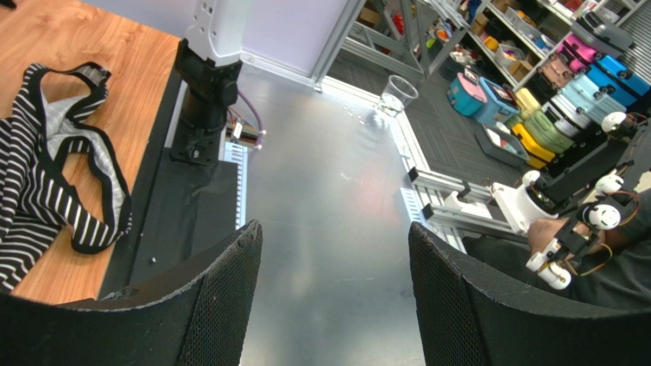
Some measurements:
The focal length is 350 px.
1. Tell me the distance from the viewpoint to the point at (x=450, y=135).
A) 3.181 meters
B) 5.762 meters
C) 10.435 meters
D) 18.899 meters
A
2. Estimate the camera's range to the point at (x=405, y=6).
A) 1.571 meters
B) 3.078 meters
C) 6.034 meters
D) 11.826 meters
B
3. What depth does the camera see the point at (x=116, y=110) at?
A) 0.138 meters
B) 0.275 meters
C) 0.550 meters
C
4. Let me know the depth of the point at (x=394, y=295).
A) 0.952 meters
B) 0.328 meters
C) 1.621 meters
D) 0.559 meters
D
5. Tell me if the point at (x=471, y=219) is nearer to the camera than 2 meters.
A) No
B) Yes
B
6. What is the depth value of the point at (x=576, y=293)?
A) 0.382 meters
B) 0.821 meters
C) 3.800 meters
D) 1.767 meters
B
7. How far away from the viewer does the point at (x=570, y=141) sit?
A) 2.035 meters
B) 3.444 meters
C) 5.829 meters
B
